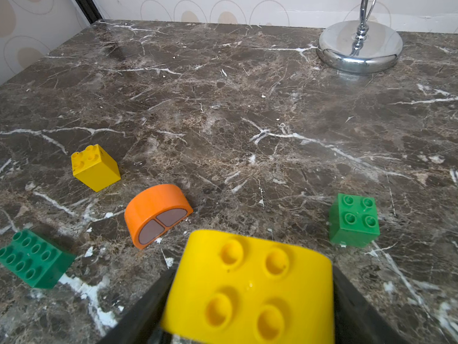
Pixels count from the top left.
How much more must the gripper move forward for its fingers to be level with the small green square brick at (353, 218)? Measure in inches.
2.8
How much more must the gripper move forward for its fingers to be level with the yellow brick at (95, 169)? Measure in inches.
5.7
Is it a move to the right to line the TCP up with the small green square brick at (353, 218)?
yes
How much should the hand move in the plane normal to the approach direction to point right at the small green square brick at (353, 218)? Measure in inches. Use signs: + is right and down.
[3.3, 1.1]
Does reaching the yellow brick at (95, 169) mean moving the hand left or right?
left
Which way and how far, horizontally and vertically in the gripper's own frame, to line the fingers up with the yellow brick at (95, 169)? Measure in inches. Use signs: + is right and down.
[-7.3, 0.9]
